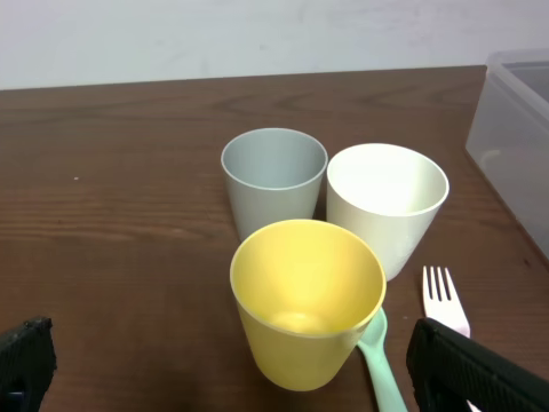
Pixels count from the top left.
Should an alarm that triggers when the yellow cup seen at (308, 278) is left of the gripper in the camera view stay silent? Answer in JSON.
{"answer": "yes"}
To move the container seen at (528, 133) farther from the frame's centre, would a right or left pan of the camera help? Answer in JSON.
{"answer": "left"}
